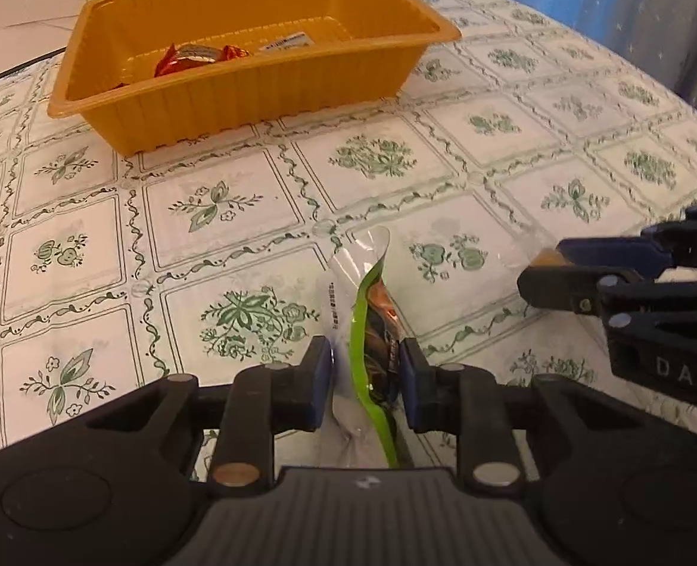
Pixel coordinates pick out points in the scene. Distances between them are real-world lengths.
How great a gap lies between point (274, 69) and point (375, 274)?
163 mm

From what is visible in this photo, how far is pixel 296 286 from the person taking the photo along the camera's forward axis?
0.216m

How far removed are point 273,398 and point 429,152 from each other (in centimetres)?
22.7

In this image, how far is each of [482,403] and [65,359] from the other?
0.194 m

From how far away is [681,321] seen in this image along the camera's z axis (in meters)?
0.100

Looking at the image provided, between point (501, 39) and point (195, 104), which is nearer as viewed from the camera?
point (195, 104)

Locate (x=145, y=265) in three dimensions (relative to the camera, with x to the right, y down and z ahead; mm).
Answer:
(-109, -8, 221)

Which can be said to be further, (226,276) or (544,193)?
(544,193)

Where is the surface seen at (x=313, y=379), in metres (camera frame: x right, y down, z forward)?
(-0.009, 0.024, 0.108)

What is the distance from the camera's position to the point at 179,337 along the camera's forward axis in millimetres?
197

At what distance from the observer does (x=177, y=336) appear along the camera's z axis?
0.648 feet

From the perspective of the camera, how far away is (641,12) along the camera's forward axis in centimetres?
81.2

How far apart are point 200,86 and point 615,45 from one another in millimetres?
1186

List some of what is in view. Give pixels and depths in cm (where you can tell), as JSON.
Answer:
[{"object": "green-edged clear snack packet", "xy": [373, 316]}, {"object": "orange tray", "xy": [236, 102], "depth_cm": 26.5}]

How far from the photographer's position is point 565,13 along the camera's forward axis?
844mm

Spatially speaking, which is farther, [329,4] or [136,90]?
[329,4]

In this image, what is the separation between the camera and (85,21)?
275 millimetres

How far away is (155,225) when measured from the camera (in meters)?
0.238
